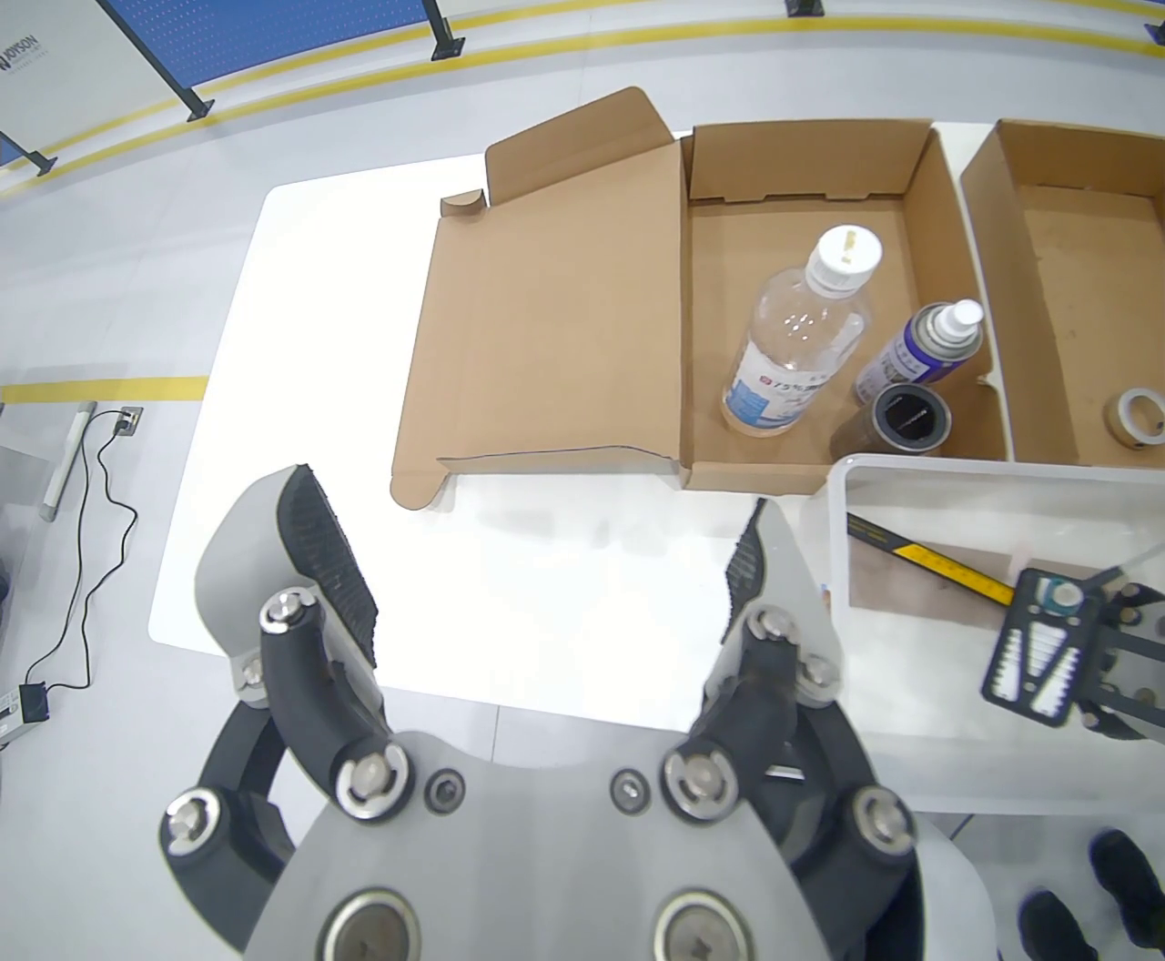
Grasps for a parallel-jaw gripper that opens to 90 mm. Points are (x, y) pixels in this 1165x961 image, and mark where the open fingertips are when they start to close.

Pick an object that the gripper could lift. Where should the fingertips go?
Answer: [[749, 277], [891, 329]]

